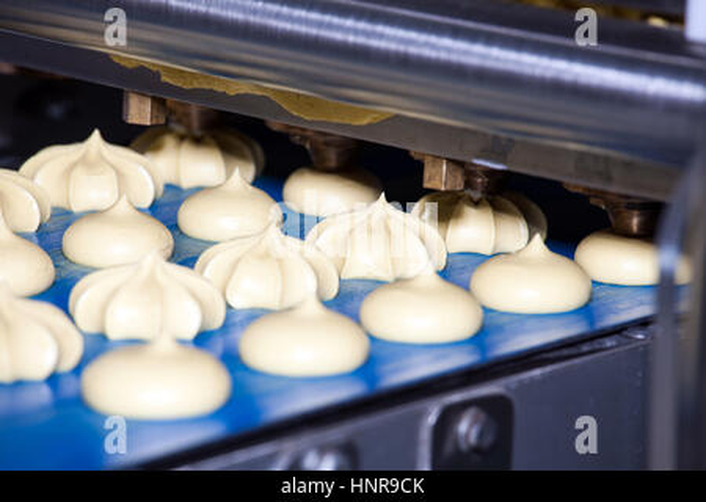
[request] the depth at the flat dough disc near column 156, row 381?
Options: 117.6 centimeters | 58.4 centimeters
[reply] 58.4 centimeters
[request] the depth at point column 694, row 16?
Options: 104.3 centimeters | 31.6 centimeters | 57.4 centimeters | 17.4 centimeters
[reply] 57.4 centimeters
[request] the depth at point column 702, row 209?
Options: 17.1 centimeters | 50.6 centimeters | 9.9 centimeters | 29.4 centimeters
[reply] 50.6 centimeters
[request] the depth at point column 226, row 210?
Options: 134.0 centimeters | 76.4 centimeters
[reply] 76.4 centimeters
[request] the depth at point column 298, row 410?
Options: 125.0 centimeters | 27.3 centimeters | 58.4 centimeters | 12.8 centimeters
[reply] 58.4 centimeters
